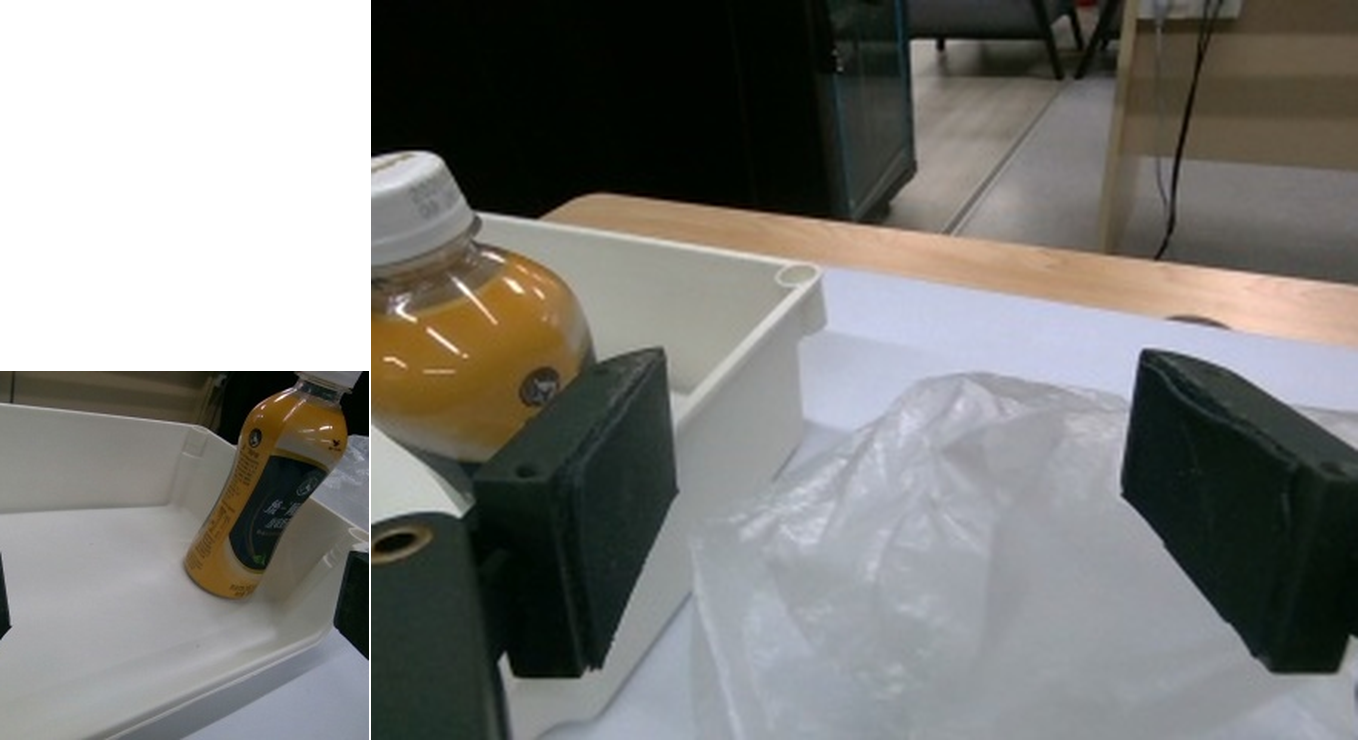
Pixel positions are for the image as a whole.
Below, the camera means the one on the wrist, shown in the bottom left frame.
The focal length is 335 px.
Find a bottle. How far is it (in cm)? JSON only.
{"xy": [263, 501], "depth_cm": 20.8}
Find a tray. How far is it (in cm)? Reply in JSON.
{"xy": [11, 471], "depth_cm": 25.4}
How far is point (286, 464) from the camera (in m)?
0.193
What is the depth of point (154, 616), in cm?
22.3
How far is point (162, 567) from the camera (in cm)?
26.5
